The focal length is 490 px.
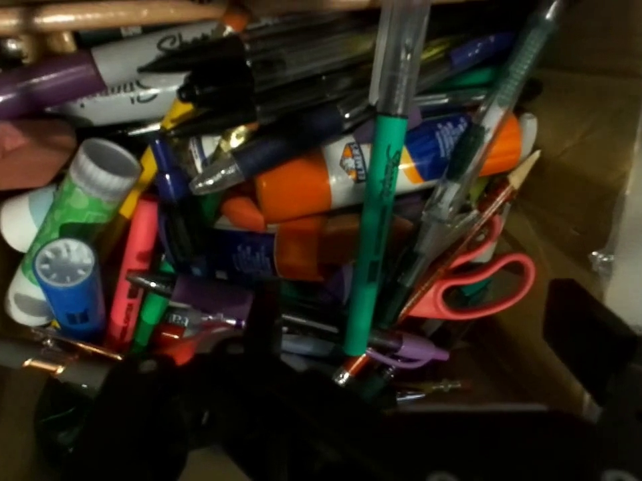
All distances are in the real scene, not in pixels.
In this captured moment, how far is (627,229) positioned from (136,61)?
0.176 m

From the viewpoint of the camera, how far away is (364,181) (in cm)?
18.2

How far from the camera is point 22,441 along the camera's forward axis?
0.184 m

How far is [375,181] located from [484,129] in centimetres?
4.4

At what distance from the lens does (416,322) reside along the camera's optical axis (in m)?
0.232

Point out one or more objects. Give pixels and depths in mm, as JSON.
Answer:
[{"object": "short blue tube", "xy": [75, 300], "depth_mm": 156}, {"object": "fat purple marker", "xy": [45, 83], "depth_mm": 146}, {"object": "sharp pencil", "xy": [495, 201], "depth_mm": 206}, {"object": "brown box", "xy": [599, 127], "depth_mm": 174}]

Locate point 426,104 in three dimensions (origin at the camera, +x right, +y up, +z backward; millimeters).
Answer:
(39, 51, -183)

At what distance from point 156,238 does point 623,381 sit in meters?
0.145

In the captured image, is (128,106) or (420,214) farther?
(420,214)

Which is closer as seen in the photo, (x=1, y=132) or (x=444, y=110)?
(x=1, y=132)

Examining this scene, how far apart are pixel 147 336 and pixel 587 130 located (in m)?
0.185

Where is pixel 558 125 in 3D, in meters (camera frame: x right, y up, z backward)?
(0.092, 0.045, -0.191)

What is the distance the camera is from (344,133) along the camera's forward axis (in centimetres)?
18.1

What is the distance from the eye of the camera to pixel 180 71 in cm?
14.8

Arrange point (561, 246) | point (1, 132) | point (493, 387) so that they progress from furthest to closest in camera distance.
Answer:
1. point (493, 387)
2. point (561, 246)
3. point (1, 132)

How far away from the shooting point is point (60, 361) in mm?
169

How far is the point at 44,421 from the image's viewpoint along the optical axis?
0.632 ft

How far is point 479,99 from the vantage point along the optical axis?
18.4 cm
